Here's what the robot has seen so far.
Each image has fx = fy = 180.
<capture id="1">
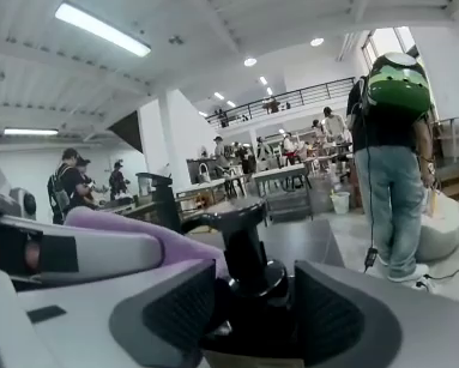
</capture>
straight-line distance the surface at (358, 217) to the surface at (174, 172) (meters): 3.0
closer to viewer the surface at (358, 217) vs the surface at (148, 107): surface at (358, 217)
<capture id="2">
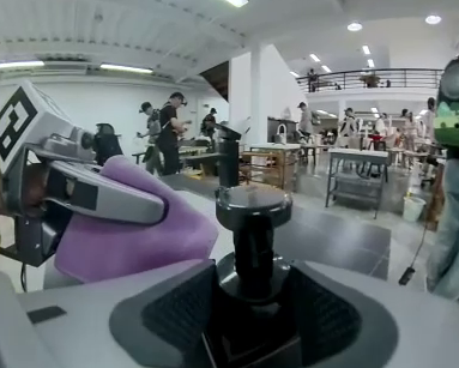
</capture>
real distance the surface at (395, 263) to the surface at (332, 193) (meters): 1.3
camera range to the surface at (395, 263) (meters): 1.1
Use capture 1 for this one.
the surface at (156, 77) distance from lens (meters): 3.1
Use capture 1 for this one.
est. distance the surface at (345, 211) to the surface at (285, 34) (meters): 2.8
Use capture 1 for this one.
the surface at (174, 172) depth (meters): 3.3
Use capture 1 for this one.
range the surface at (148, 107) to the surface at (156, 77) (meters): 0.9
